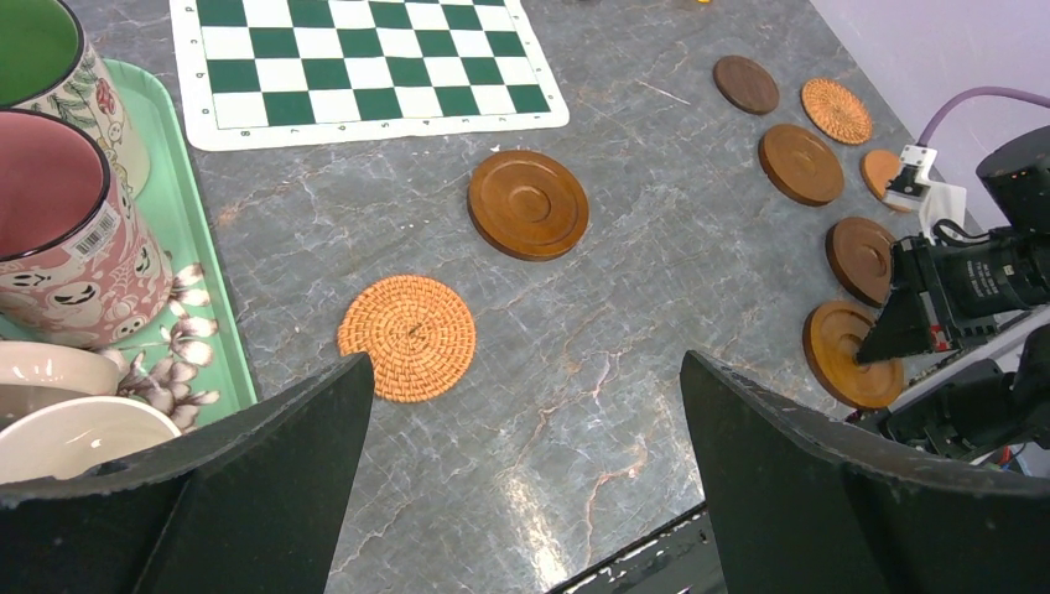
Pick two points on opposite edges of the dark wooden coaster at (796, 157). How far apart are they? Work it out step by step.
Actual size ≈ 10.8 cm
Edges: (767, 131), (834, 198)
Apparent size = sqrt((834 - 767)^2 + (198 - 131)^2) = 95 px
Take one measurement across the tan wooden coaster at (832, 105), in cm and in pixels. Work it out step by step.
Actual size ≈ 10.5 cm
Edges: (807, 82), (865, 140)
Apparent size = sqrt((865 - 807)^2 + (140 - 82)^2) = 82 px
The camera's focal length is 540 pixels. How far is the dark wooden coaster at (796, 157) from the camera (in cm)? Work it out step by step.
Depth = focal length * actual size / apparent size = 540 * 10.8 / 95 = 61.4 cm
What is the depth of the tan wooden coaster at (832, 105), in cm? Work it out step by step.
Depth = focal length * actual size / apparent size = 540 * 10.5 / 82 = 69.1 cm
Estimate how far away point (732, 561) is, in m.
0.112
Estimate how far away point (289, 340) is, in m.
0.372
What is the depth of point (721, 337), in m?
0.486
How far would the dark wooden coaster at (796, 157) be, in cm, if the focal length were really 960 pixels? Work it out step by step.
Depth = focal length * actual size / apparent size = 960 * 10.8 / 95 = 109.1 cm
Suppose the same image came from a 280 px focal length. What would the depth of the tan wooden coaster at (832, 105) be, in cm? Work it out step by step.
Depth = focal length * actual size / apparent size = 280 * 10.5 / 82 = 35.9 cm
